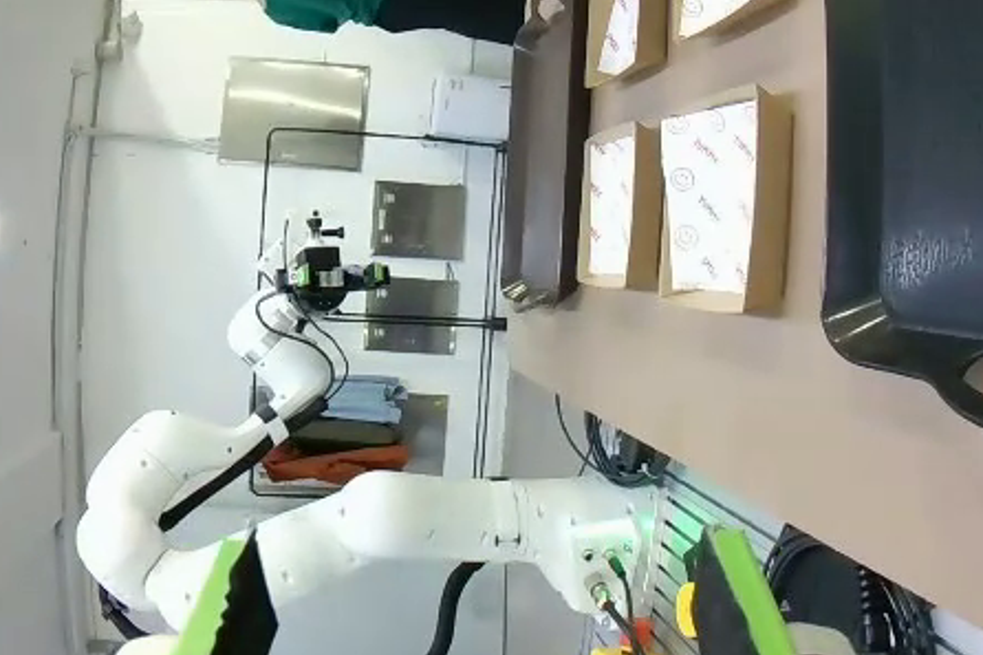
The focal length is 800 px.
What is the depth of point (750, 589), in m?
0.113
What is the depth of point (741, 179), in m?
0.490
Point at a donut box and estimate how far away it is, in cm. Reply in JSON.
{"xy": [620, 248], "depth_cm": 70.8}
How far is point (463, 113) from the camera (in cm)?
439.0
